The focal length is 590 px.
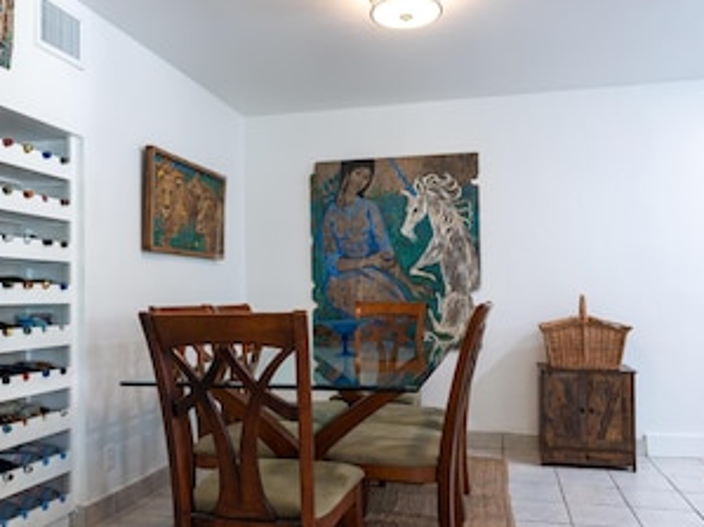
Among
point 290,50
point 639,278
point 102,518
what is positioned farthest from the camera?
point 639,278

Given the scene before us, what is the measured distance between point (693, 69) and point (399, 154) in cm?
189

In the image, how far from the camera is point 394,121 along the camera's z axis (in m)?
4.30

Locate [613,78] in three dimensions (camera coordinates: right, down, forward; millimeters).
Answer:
(1668, -1177, 3856)

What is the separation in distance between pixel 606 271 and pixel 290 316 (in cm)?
308

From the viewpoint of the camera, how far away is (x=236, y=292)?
14.4ft

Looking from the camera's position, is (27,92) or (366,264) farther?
(366,264)

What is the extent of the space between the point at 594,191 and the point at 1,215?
3.47 m

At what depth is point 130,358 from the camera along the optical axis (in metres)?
2.97

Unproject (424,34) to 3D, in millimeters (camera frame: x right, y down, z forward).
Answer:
(377, -1190, 3125)

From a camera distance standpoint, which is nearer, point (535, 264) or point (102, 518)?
point (102, 518)

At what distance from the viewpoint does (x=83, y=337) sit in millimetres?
2645

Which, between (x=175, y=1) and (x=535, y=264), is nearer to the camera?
(x=175, y=1)

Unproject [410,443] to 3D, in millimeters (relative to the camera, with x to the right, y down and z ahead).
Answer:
(221, 685, 2233)

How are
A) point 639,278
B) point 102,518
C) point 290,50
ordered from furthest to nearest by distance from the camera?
point 639,278, point 290,50, point 102,518

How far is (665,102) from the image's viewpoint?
3.94 m

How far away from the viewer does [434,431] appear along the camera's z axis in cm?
241

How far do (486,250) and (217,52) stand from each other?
2141 millimetres

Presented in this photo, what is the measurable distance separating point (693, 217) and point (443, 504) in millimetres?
2824

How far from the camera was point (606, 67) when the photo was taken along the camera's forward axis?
364cm

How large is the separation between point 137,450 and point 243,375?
5.80 ft

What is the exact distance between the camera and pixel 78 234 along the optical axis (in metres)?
2.67

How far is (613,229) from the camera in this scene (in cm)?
398
